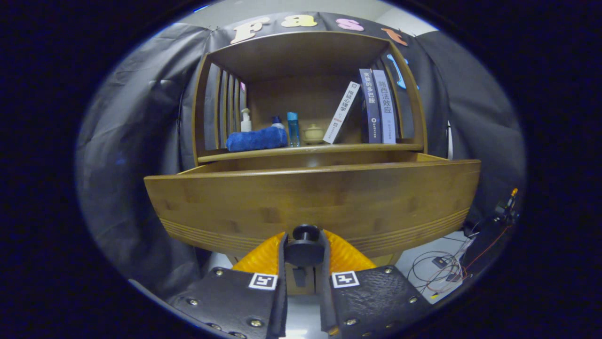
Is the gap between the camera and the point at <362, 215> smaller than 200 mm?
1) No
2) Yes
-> 2
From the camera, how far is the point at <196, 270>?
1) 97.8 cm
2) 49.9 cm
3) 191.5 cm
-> 2
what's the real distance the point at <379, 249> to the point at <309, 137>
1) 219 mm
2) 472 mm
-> 2
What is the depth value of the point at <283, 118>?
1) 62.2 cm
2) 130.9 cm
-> 1
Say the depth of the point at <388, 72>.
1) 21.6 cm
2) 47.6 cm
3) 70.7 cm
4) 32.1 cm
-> 4
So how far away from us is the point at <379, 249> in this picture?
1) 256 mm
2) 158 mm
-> 2
